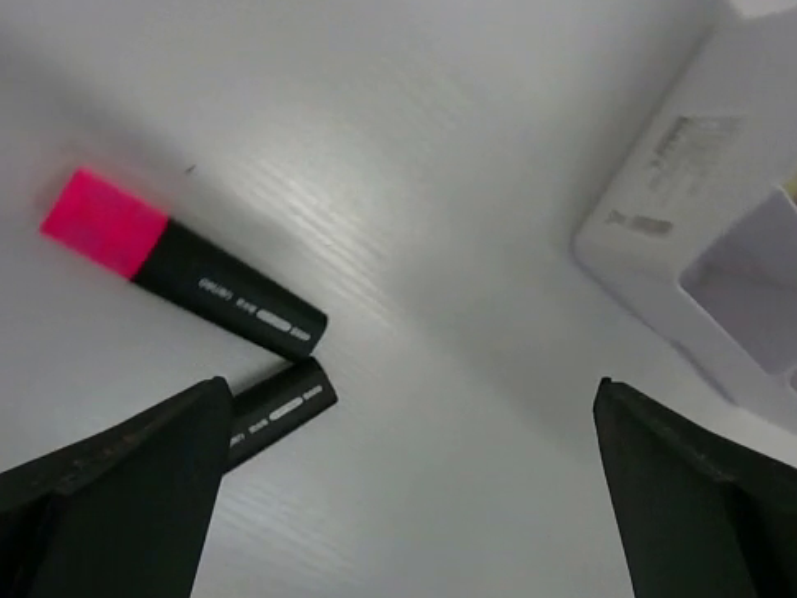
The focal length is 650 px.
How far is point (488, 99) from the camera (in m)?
0.278
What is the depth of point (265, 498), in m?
0.278
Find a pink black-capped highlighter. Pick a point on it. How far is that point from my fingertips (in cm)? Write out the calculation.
Where the fingertips would meet: pixel (411, 394), depth ≈ 14.9 cm
Pink black-capped highlighter: pixel (107, 224), depth ≈ 21.3 cm
Ahead = object depth - fingertip depth = 21.3 - 14.9 = 6.4 cm
Right of the fingertips ≈ -10.4 cm
Down from the fingertips ≈ -4.9 cm
Distance = sqrt(ahead^2 + right^2 + down^2) = sqrt(6.4^2 + (-10.4)^2 + (-4.9)^2) = 13.2 cm
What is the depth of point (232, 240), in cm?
24.6
